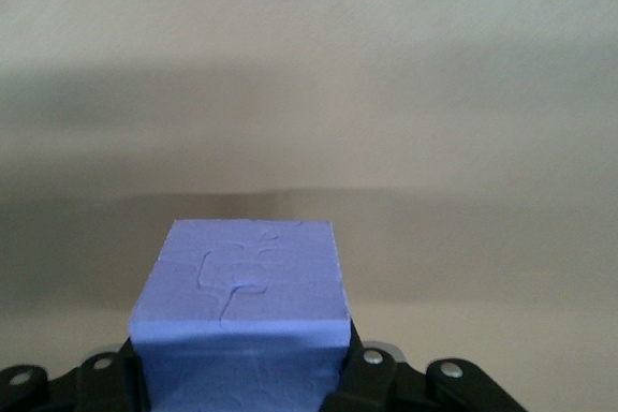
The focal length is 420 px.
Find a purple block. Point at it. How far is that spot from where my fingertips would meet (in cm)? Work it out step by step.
Where the fingertips would meet: at (249, 314), depth ≈ 16.4 cm
Purple block: at (239, 322), depth ≈ 10.9 cm
Forward = object depth - fingertip depth = 10.9 - 16.4 = -5.5 cm
Right of the fingertips ≈ 0.1 cm
Down from the fingertips ≈ -1.8 cm
Distance = sqrt(forward^2 + right^2 + down^2) = sqrt((-5.5)^2 + 0.1^2 + (-1.8)^2) = 5.8 cm
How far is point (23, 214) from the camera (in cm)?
22.8
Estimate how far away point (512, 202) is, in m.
0.222
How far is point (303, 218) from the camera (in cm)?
22.7
